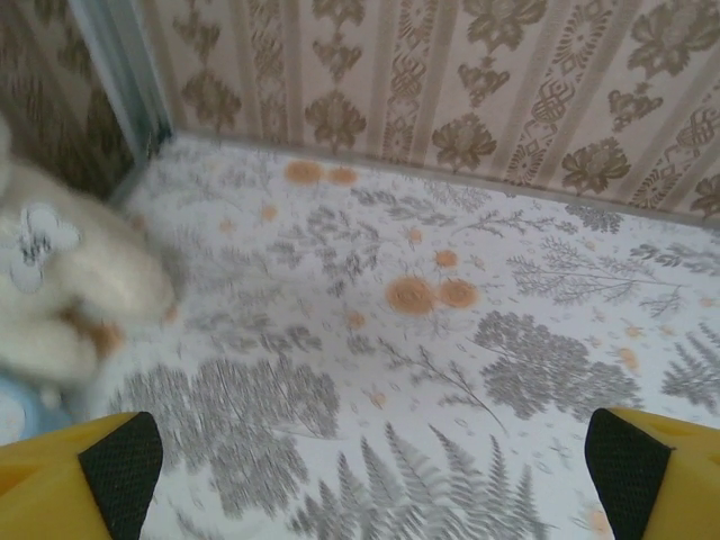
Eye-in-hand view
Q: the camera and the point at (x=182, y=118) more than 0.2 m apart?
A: Yep
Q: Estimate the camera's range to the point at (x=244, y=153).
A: Approx. 47.0 cm
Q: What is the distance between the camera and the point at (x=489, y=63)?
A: Approx. 40.4 cm
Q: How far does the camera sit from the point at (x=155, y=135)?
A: Approx. 50.3 cm
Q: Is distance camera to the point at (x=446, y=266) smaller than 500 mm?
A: Yep
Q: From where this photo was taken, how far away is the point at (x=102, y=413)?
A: Approx. 29.1 cm
